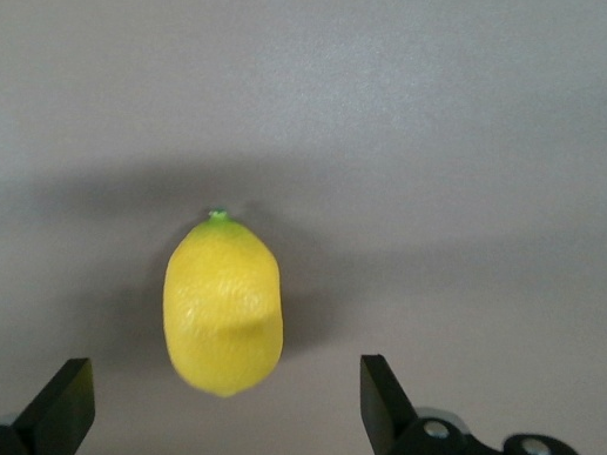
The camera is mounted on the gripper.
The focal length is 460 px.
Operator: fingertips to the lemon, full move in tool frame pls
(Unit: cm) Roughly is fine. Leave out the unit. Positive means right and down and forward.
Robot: (+0, -1, +4)
